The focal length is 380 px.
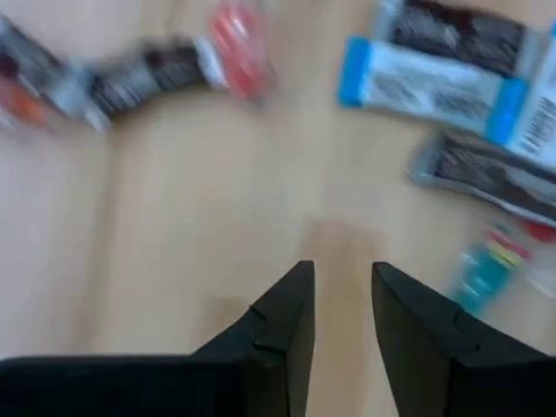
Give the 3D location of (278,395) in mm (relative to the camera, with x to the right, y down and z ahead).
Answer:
(0, 25, 50)

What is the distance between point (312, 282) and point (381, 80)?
133 millimetres

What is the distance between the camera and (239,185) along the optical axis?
0.643ft

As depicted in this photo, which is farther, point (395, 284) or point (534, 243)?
point (534, 243)

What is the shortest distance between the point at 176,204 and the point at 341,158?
0.09 m

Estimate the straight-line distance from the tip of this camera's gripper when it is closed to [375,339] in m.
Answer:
0.09

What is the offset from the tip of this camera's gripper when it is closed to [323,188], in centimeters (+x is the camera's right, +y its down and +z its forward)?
(0.4, -3.1, 8.5)

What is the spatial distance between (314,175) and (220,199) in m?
0.05

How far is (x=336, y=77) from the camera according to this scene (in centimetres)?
19.8

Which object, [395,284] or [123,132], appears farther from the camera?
[123,132]

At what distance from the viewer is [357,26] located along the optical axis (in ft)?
0.66

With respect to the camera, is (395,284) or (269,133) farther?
(269,133)

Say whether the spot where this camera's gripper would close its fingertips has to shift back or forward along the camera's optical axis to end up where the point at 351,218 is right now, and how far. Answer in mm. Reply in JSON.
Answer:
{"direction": "forward", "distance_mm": 83}

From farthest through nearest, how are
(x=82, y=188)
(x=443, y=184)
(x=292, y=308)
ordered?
(x=82, y=188), (x=443, y=184), (x=292, y=308)

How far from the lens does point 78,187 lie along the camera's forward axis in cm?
20.1

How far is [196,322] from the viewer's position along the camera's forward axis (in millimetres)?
191

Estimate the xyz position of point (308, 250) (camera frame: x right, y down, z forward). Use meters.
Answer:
(0.016, 0.022, 0.191)

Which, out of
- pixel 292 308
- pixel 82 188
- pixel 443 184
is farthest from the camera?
pixel 82 188

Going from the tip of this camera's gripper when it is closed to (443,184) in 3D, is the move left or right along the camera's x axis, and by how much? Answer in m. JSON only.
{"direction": "right", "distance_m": 0.063}

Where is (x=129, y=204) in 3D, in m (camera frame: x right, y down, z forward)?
(-0.076, -0.002, 0.198)

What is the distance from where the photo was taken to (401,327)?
0.258ft

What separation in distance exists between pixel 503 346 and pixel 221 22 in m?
0.20

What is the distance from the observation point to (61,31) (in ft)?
0.69

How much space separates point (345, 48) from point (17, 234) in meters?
0.20

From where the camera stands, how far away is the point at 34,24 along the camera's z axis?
21.1 cm

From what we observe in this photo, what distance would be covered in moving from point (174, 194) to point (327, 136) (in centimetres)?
8.4

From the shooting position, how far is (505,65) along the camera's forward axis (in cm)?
18.4
